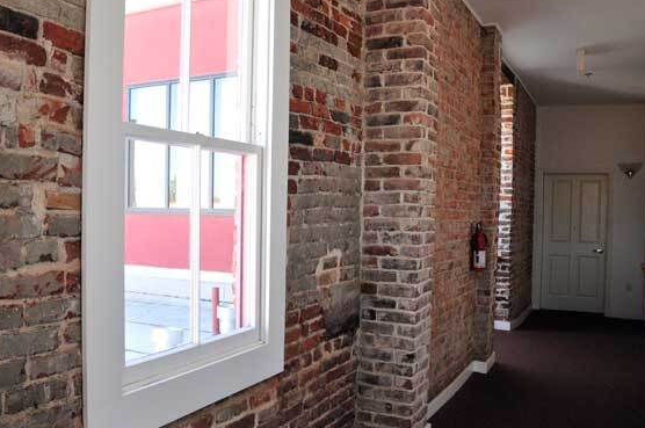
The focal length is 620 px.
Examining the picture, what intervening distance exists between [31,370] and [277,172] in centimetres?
142

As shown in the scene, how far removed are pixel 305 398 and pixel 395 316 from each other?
78cm

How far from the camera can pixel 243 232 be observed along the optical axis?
2.75 m

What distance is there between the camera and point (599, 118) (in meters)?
9.51

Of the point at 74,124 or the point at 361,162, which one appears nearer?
the point at 74,124

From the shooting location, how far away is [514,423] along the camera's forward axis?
14.7 ft

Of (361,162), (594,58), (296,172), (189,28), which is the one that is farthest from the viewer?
(594,58)

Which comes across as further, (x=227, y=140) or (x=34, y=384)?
(x=227, y=140)

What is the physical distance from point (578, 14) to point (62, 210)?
194 inches

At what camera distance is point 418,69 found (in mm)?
3590

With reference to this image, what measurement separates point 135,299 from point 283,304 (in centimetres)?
92

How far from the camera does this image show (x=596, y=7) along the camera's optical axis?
204 inches

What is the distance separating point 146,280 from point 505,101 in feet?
20.9

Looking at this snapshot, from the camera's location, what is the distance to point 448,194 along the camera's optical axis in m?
4.83

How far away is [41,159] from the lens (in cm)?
167

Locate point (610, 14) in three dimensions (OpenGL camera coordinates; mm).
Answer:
(2411, 1672, -5351)

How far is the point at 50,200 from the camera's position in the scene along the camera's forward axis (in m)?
1.71

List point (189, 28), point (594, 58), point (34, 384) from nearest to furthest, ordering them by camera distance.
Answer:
point (34, 384) → point (189, 28) → point (594, 58)

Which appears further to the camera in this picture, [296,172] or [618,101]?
[618,101]

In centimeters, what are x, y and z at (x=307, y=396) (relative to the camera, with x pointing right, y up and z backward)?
(-8, -93, -319)

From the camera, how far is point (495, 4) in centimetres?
519

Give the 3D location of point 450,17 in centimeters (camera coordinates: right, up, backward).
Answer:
(98, 150, -483)

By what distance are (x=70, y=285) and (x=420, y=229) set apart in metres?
2.26
